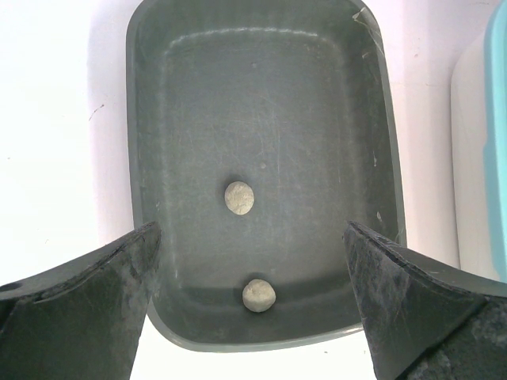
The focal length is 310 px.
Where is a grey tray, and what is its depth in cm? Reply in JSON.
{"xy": [263, 94], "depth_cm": 35.8}
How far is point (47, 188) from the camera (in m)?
0.326
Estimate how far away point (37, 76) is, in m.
0.333
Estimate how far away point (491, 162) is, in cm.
28.7
